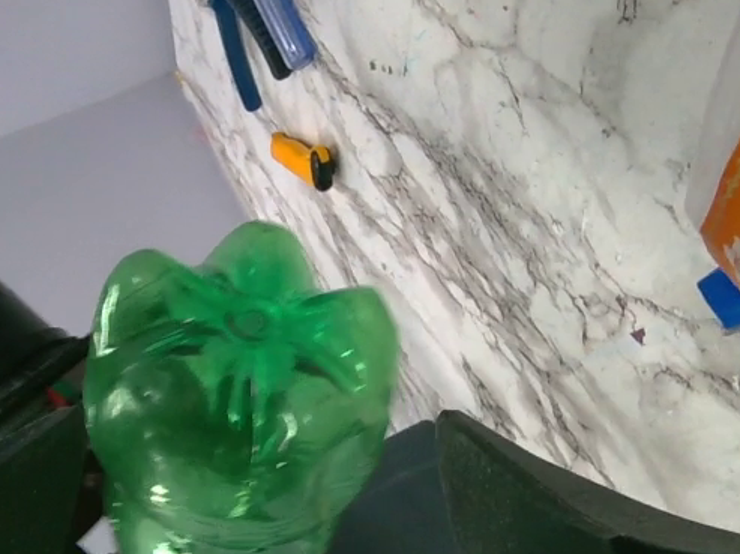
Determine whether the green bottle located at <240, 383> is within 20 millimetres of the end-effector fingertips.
no
